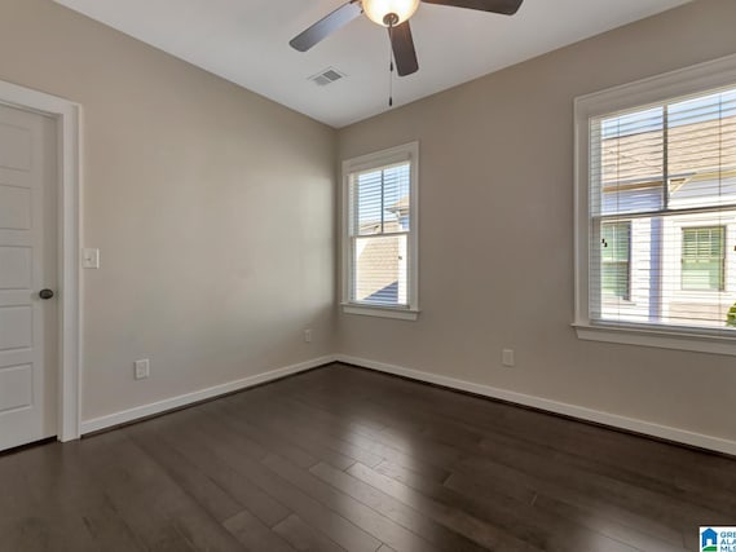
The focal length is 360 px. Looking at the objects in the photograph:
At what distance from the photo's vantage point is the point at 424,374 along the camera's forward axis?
3584mm

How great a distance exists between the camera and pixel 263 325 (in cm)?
352

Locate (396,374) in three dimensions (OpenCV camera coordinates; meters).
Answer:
(0.29, 1.03, 3.78)

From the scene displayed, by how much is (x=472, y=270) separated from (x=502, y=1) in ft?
6.58

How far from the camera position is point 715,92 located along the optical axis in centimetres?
232

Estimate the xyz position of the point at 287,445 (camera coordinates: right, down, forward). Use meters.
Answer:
(-0.52, 1.09, 2.29)

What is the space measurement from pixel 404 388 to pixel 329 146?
2.83m

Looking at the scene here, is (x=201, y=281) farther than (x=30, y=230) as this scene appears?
Yes

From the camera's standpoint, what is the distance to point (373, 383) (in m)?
3.55

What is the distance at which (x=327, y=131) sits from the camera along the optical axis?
420 centimetres

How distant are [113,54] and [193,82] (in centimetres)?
58

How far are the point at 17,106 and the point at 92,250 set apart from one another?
0.94 meters

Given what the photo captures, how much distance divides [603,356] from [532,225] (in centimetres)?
109

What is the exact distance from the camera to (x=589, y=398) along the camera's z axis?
108 inches

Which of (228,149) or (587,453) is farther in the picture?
(228,149)

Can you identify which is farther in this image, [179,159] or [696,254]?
[179,159]

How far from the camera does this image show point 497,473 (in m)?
2.03

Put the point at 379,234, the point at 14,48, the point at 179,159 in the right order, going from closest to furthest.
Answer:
the point at 14,48
the point at 179,159
the point at 379,234

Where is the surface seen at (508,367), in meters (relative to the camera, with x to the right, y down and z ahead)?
(1.18, 0.77, 3.09)

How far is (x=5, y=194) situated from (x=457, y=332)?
3445 mm

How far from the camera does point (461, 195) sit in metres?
3.32

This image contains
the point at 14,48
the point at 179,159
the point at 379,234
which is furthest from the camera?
the point at 379,234

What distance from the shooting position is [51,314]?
7.41ft
